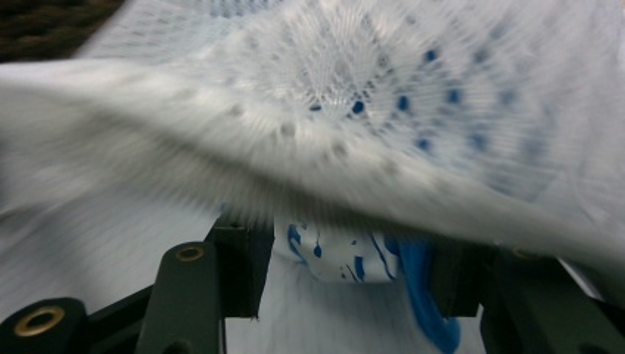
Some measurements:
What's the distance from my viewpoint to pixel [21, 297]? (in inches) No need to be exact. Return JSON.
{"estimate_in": 5}

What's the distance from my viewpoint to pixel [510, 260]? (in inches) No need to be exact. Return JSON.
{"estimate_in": 3}

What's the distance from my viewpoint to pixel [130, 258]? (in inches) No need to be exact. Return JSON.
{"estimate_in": 5}

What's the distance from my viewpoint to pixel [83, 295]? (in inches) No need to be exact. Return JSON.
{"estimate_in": 5}

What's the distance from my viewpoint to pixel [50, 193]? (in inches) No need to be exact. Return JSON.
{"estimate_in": 6}

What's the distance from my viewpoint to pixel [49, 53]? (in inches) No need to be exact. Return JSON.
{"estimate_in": 6}

